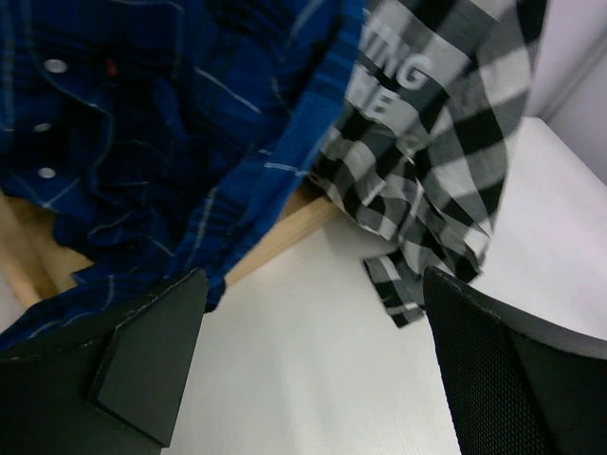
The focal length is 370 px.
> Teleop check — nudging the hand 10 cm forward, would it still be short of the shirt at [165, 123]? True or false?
true
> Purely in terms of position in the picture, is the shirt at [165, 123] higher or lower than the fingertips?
higher
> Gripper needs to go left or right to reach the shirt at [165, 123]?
left
